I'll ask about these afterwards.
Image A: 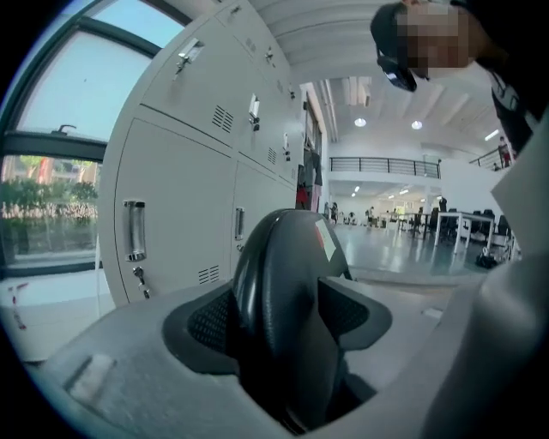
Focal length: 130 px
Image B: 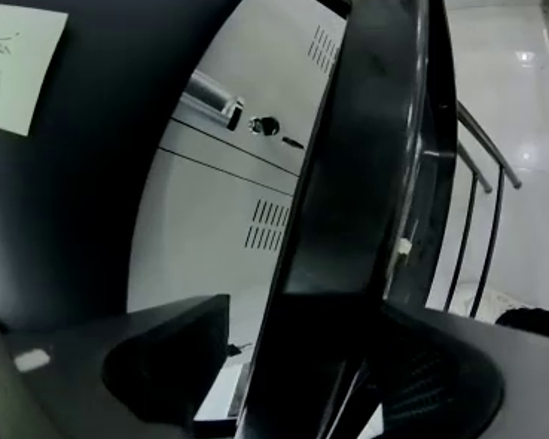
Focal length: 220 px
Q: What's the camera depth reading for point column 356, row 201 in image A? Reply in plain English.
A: The z-distance from the camera to point column 356, row 201 in image A is 22.2ft.
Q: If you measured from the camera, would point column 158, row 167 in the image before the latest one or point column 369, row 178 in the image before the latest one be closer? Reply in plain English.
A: Of point column 158, row 167 in the image before the latest one and point column 369, row 178 in the image before the latest one, the camera is closer to point column 158, row 167 in the image before the latest one.
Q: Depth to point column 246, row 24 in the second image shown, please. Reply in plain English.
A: Point column 246, row 24 in the second image shown appears at a camera distance of 0.7ft.
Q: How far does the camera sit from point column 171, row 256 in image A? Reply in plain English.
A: Seen from the camera, point column 171, row 256 in image A lies at a depth of 0.7ft.
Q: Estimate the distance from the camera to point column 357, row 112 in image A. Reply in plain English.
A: The camera sees point column 357, row 112 in image A at a depth of 15.2ft.
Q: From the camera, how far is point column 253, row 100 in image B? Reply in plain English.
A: From the look of it, point column 253, row 100 in image B is 0.8ft from the camera.
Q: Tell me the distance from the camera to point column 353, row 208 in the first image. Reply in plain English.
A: The camera is separated from point column 353, row 208 in the first image by 22.6ft.
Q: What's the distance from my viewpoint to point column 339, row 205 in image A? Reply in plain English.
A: Measured from the camera, point column 339, row 205 in image A is 23.9ft away.
